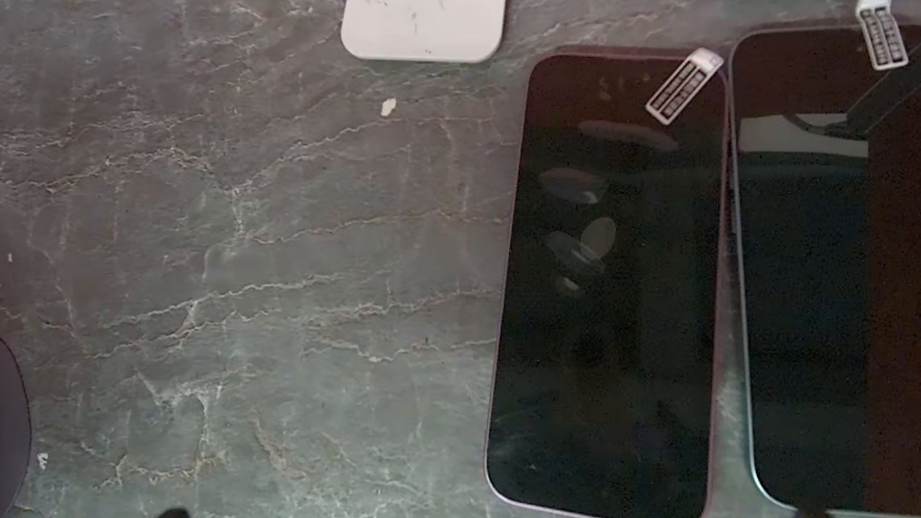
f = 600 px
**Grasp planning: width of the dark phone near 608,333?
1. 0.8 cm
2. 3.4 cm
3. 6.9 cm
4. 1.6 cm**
3

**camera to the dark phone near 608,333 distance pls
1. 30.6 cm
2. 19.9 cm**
2

